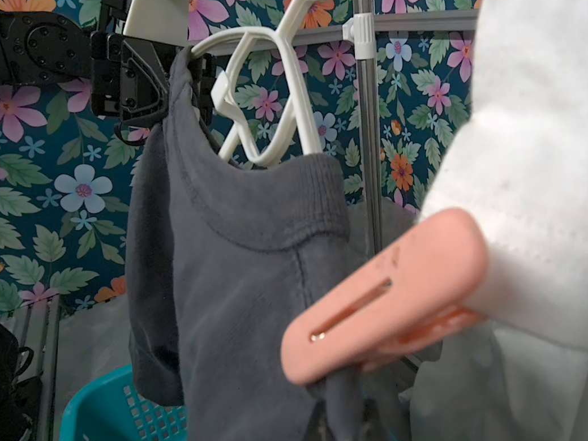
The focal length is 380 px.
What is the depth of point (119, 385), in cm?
41.9
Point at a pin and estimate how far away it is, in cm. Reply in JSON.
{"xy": [386, 294], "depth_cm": 7.2}
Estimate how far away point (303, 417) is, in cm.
10.6
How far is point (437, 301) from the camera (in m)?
0.064
